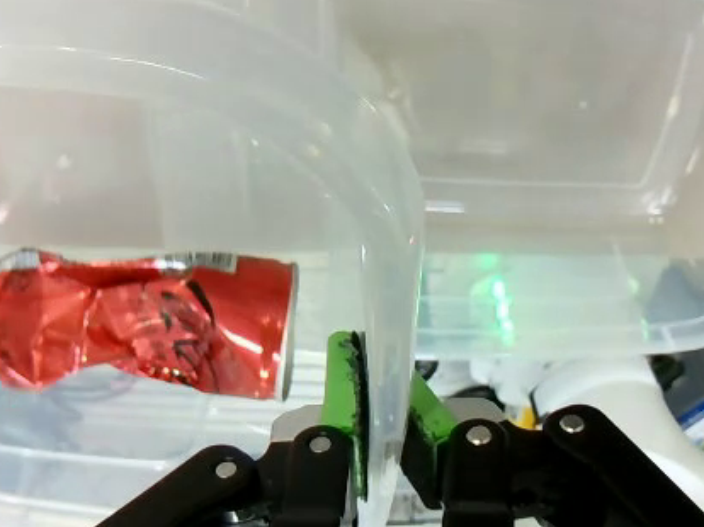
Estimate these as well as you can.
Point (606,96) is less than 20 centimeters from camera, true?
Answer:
No
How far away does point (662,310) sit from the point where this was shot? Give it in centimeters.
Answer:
35.3
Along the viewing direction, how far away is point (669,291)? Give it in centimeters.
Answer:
37.0
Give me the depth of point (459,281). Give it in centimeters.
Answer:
38.8
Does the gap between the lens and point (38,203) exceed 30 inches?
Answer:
No
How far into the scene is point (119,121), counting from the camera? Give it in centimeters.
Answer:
30.5
